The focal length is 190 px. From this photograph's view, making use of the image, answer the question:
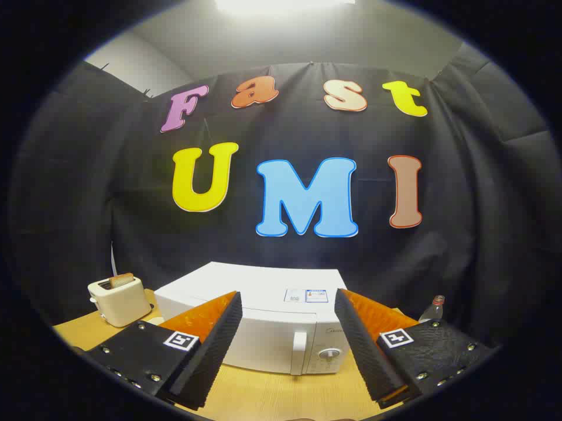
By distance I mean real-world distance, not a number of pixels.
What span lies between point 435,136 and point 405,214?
45.4 centimetres

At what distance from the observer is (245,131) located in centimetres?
70.0

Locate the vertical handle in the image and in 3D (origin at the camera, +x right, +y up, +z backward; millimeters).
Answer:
(299, 349), at (27, -254, -226)

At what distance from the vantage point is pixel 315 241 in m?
0.610

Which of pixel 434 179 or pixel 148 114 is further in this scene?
pixel 148 114

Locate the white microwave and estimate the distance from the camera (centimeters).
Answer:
[259, 316], 27.3 centimeters

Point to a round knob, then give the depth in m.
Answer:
(329, 354), 0.241 m

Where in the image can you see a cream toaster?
(118, 300)

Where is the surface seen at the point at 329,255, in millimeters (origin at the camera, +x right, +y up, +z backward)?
(159, -169, -601)

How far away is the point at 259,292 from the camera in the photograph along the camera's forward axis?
367 mm

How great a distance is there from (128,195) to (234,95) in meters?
0.769

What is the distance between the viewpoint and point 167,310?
0.292 meters

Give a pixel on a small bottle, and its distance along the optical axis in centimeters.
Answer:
(434, 308), 29.7 centimeters

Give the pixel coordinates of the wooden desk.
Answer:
(271, 397)

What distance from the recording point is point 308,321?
0.257 meters

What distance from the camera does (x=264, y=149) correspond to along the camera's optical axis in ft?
2.211

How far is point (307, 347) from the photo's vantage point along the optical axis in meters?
0.250

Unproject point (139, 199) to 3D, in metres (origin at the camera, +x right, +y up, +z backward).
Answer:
(-0.684, 0.071, -0.739)

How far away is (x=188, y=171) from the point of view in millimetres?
718

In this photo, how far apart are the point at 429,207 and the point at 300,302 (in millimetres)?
610

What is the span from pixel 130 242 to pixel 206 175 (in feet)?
1.886

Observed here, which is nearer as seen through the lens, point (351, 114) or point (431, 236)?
point (431, 236)
